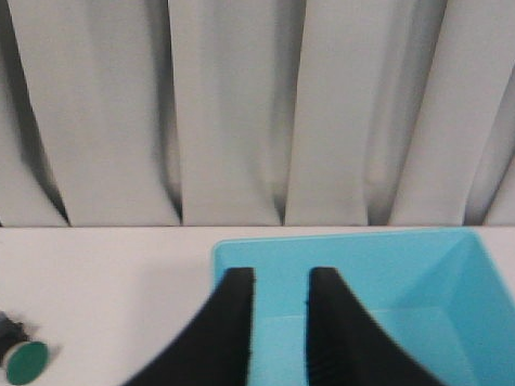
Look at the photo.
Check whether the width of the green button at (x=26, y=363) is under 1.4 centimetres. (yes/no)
no

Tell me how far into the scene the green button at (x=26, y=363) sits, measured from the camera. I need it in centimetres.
45.8

